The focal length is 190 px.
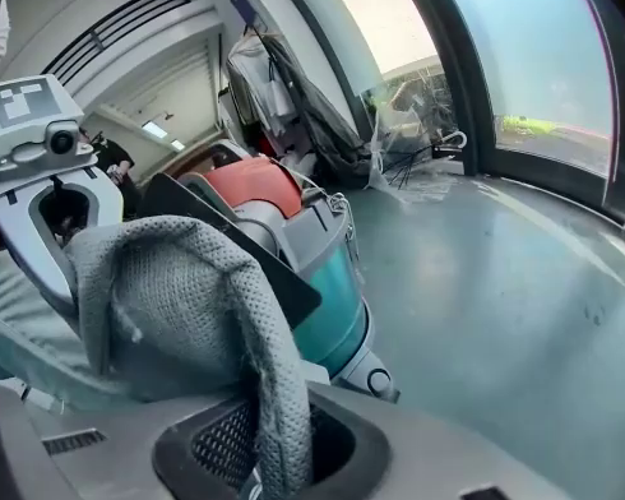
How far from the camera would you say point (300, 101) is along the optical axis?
111.1 centimetres

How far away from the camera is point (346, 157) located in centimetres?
125.1

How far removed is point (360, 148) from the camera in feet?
4.16

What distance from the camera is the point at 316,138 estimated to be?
1.19 meters

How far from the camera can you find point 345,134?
1210mm

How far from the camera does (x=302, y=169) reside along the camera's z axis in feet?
4.19
